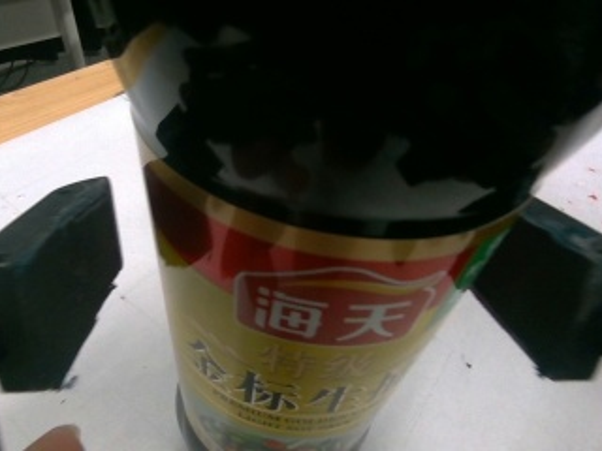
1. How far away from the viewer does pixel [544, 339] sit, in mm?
The depth is 79 mm.
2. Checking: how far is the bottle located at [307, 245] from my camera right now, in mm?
Looks like 55 mm.
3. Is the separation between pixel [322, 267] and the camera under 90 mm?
Yes.
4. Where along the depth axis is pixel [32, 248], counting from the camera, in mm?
About 61 mm from the camera.
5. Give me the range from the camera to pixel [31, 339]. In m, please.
It's about 0.062 m away.
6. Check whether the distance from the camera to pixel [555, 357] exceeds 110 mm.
No.
